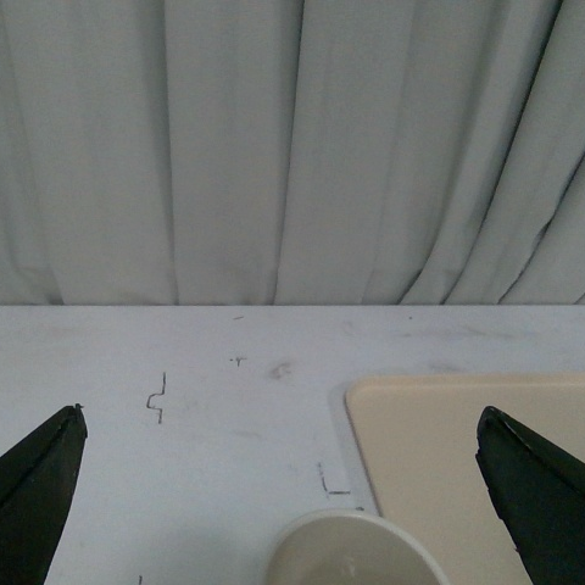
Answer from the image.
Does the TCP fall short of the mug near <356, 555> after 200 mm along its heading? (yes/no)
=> No
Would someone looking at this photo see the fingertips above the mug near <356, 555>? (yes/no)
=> Yes
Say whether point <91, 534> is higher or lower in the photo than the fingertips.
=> Lower
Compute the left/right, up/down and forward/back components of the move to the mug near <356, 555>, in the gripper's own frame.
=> 6.5 cm to the right, 19.6 cm down, 8.9 cm forward
